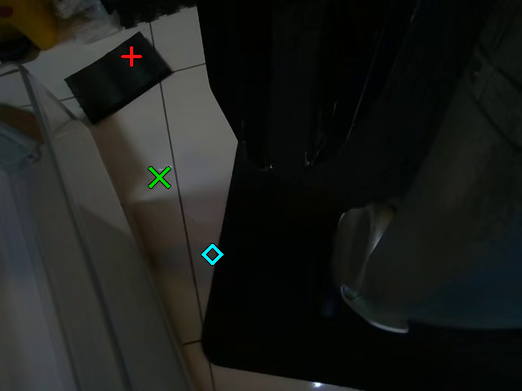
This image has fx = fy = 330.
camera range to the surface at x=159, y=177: 62.0cm
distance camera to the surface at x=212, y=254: 65.0cm
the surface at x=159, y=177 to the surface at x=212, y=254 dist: 18.1cm
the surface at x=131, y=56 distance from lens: 60.6cm
